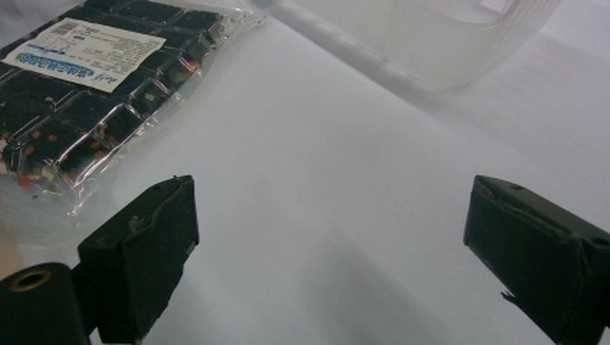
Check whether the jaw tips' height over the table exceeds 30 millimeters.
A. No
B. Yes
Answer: B.
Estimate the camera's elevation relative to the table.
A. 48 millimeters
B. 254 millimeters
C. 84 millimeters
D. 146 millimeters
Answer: D.
